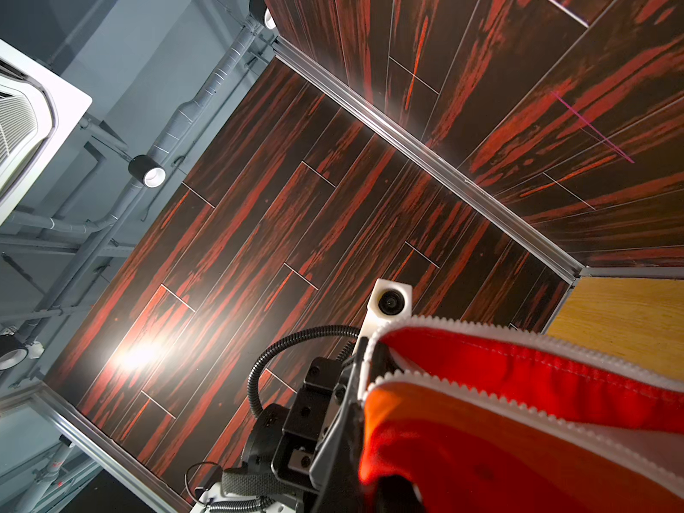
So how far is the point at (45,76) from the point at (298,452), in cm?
The 3D distance between the point at (45,76) and the point at (298,452) comes to 209.8cm.
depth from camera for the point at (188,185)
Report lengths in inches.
From the lens, the point at (188,185) is about 31.2in away.
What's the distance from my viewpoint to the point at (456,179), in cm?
From the viewpoint of this photo, the point at (456,179) is 71.8cm away.
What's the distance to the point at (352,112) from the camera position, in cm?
The depth of the point at (352,112) is 77.1cm.
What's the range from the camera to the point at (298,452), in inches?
The z-distance from the camera to the point at (298,452) is 7.2in.
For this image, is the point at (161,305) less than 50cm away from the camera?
No.
